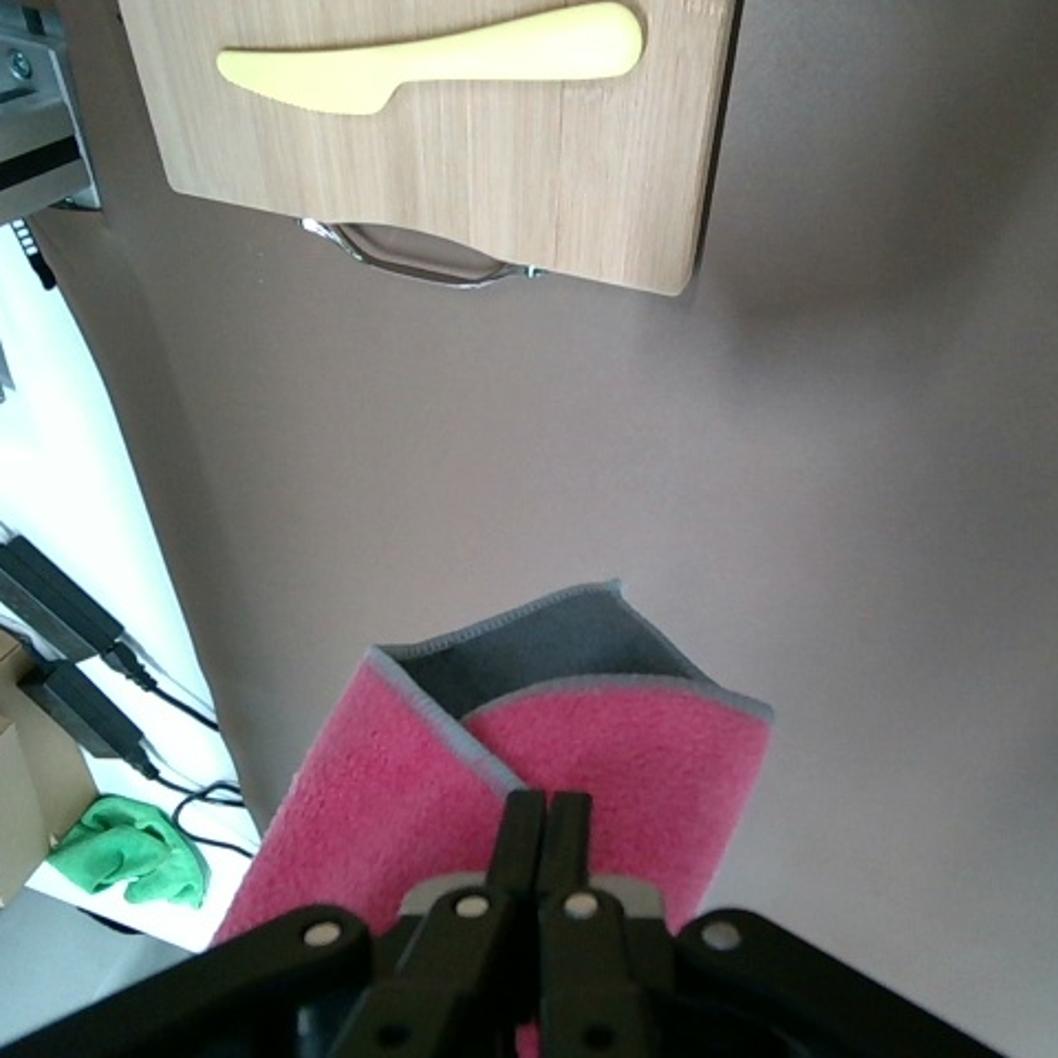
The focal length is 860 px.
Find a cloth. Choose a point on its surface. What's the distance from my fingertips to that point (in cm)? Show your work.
Where the fingertips would meet: at (553, 843), depth ≈ 16.4 cm
Cloth: at (122, 838), depth ≈ 91.6 cm
Ahead = object depth - fingertip depth = 91.6 - 16.4 = 75.2 cm
Right of the fingertips ≈ -51.7 cm
Down from the fingertips ≈ 27.2 cm
Total distance = √(ahead² + right² + down²) = √(75.2² + (-51.7)² + 27.2²) = 95.2 cm
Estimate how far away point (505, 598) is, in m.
0.51
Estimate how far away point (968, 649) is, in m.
0.42
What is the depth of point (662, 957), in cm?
11.3
